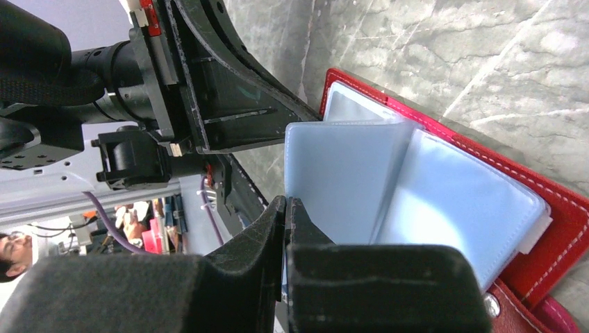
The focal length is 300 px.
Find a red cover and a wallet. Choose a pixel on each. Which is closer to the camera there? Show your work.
Red cover: pixel (536, 270), depth ~ 11.4 cm
Wallet: pixel (434, 191), depth ~ 14.2 cm
Compare the depths: 11.4 < 14.2
Closer to the camera: red cover
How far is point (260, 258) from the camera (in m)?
0.073
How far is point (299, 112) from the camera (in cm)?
20.1
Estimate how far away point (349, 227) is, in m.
0.162
